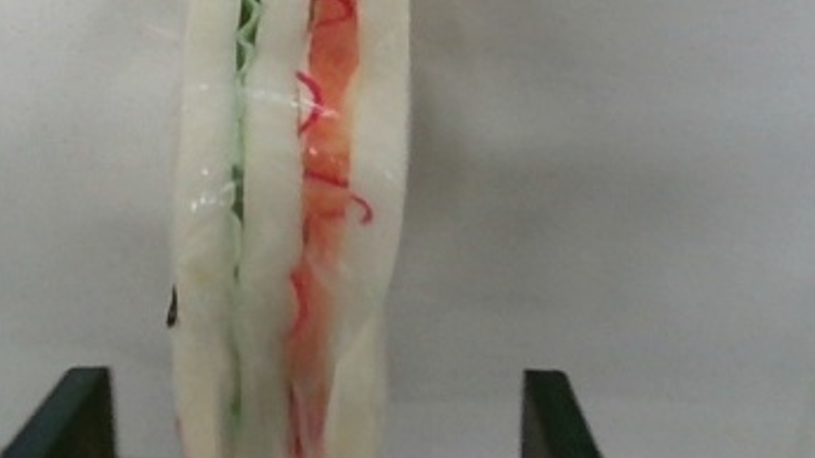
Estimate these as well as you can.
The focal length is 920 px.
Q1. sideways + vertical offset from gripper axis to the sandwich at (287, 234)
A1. It's 0.3 in to the left and 0.9 in up.

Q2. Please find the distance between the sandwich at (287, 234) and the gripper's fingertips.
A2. About 1.3 in straight-line.

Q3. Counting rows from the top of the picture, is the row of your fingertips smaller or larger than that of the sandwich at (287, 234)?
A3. The row number is larger for the fingertips.

